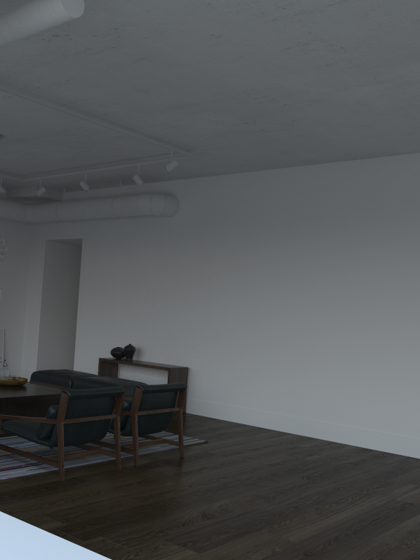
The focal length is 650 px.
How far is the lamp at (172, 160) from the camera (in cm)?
717.2
